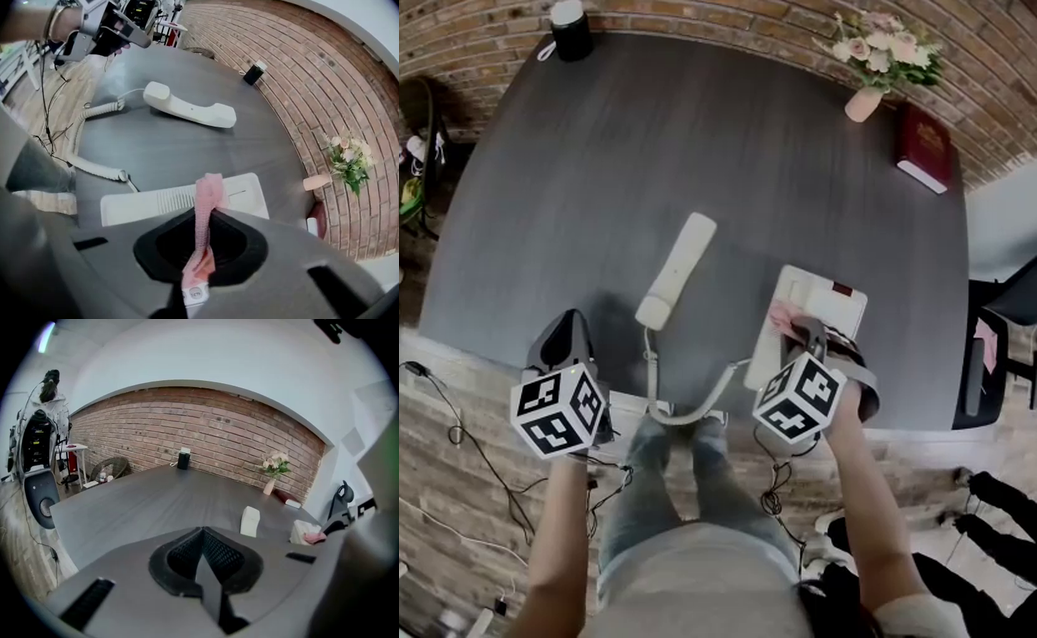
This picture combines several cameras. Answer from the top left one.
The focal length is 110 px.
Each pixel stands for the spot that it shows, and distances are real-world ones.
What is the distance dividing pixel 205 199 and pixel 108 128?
193 millimetres

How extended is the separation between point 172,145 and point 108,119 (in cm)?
12.8

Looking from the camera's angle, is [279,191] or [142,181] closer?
[142,181]

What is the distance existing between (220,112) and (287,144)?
43.6 cm

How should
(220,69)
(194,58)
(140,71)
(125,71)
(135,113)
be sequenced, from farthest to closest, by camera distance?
(220,69) → (194,58) → (140,71) → (125,71) → (135,113)

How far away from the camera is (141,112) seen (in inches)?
7.29

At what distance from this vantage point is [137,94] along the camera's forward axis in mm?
196

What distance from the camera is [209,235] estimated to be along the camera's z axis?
0.092 meters

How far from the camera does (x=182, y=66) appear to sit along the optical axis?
318mm

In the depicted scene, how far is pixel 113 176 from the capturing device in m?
0.120

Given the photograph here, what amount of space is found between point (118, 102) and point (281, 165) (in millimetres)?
488

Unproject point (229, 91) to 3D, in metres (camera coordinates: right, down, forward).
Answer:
(0.122, -0.275, 0.373)

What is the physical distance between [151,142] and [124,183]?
80 mm

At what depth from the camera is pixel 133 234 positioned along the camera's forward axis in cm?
5.4

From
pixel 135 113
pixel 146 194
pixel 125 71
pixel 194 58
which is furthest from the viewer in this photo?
pixel 194 58

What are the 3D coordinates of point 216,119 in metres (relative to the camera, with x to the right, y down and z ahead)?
(0.037, -0.087, 0.219)

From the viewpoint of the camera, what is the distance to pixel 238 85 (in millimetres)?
450

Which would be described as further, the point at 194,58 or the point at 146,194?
the point at 194,58

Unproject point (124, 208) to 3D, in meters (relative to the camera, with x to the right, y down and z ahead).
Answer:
(-0.085, 0.057, 0.101)

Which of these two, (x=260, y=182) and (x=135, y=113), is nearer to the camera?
(x=135, y=113)

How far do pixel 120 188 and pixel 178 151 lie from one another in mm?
108

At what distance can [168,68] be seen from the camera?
0.280 meters

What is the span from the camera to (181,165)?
0.181 meters
